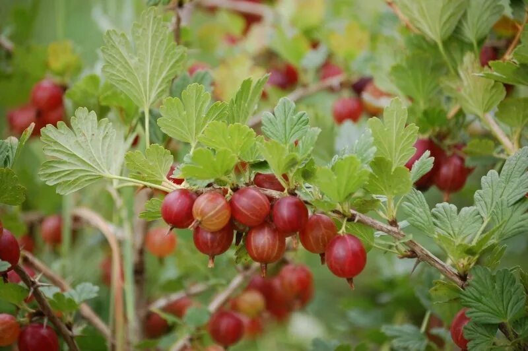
Exceeds 0.05 meters in width: the green leaf located at [143, 59]?

No

What size is the green stem located at [139, 182] along its longest edge (metres)? A rough figure will do. Number only.

0.03

Could you estimate how far the cluster of gooseberries located at [257, 226] is from the camera (metres)? A rough figure will do. Number only.

0.35

What's the physical length of the cluster of gooseberries located at [257, 226] (metres)? A rough figure will do. Number only.

0.08

For a 0.035 meters opening, is the red gooseberry located at [264, 245] narrow enough?

Yes

